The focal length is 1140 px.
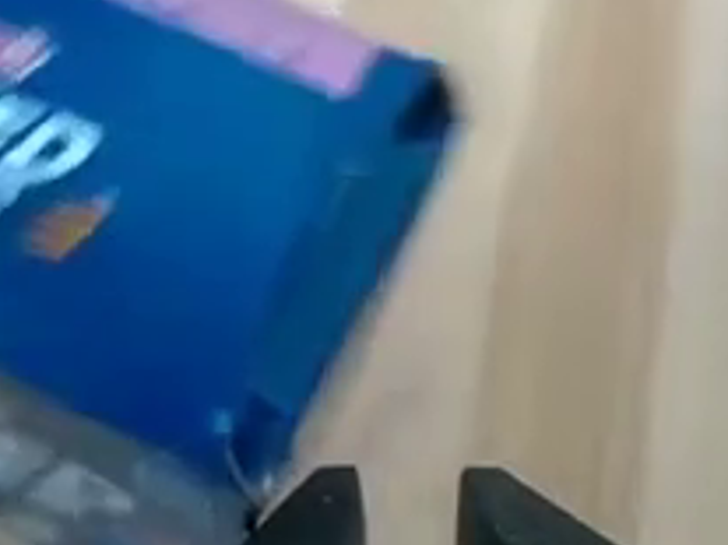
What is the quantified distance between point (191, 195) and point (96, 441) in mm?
19

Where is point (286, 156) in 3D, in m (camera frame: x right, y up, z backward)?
(-0.006, 0.008, -0.083)

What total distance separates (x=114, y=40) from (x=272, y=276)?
0.022 m

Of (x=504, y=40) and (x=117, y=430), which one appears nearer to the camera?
(x=117, y=430)

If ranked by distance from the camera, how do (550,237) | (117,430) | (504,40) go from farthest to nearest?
(504,40) → (550,237) → (117,430)

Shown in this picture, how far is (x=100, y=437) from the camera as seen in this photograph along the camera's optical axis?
0.078 m

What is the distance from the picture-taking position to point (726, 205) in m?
0.249

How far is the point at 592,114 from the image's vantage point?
252 millimetres

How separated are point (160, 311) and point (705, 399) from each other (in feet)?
0.560

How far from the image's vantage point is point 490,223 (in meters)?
0.235

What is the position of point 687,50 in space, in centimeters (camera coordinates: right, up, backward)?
(7.3, 5.0, -26.6)

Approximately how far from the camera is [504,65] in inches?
9.98

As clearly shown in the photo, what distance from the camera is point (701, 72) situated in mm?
264

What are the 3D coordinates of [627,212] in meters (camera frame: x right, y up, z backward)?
(0.055, 0.012, -0.243)

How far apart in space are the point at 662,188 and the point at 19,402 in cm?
19.1

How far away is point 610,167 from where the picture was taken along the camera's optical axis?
24.7 centimetres

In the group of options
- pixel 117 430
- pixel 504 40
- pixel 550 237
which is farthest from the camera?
pixel 504 40

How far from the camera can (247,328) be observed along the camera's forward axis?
78 millimetres

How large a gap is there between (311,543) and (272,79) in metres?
0.035

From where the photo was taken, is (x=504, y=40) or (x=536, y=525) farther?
(x=504, y=40)

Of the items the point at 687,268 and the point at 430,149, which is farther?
the point at 687,268

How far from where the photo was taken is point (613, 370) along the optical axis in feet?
0.738
